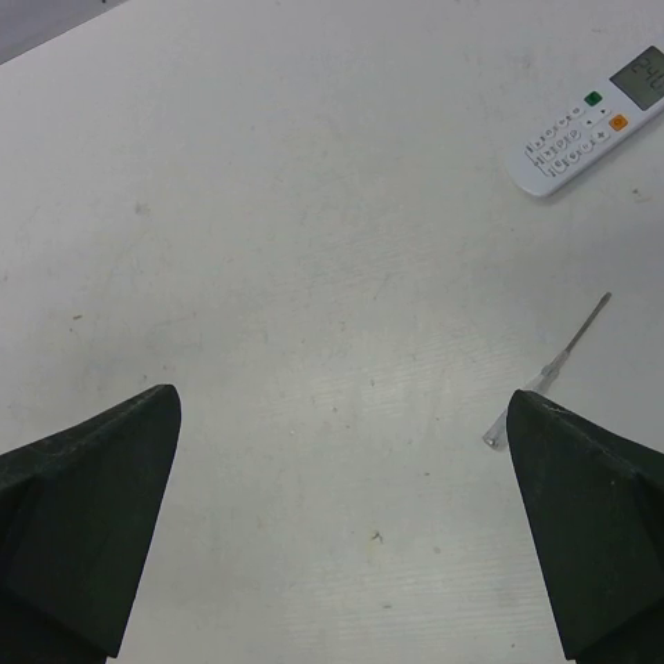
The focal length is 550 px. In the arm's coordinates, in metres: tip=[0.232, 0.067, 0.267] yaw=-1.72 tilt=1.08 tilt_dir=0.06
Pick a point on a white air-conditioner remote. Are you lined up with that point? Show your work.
White air-conditioner remote: at (623, 103)
Where the gripper would land if lowered vertically: (480, 416)
Error right in the picture ~ 0.110 m
Error up in the picture ~ 0.215 m
Picture right, in the arm's axes = (cos(yaw), sin(yaw)) = (cos(-1.72), sin(-1.72)) = (-0.149, -0.989)
Picture up, in the arm's axes = (-sin(yaw), cos(yaw)) = (0.989, -0.149)
Move = error right * picture right + error up * picture up = 0.110 * (-0.149, -0.989) + 0.215 * (0.989, -0.149) = (0.196, -0.141) m
New position = tip + move = (0.232, 0.067) + (0.196, -0.141) = (0.428, -0.074) m
Length of the move = sqrt(0.196**2 + (-0.141)**2) = 0.241 m
Lined up (within 0.02 m)? 0.241 >= 0.02, so no
